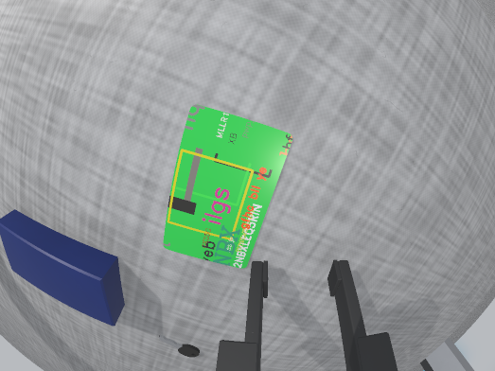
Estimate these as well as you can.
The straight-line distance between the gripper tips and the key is 6 inches.
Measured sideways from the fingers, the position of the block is 6 inches left.
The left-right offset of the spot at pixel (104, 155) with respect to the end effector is 4 inches left.
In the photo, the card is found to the left of the gripper.
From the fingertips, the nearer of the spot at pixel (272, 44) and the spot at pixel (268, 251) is the spot at pixel (268, 251).
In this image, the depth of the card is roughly 4 inches.
